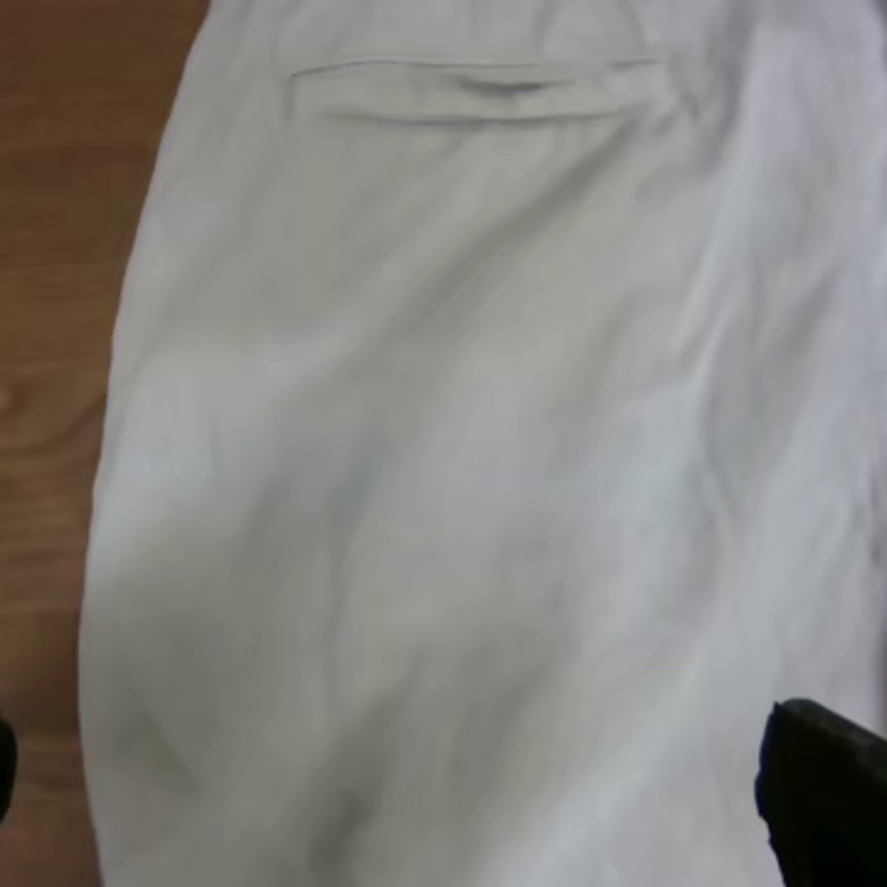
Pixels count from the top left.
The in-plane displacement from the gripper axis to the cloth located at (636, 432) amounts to 3.6 inches right and 2.0 inches down.
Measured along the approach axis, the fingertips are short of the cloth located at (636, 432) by 7.5 inches.
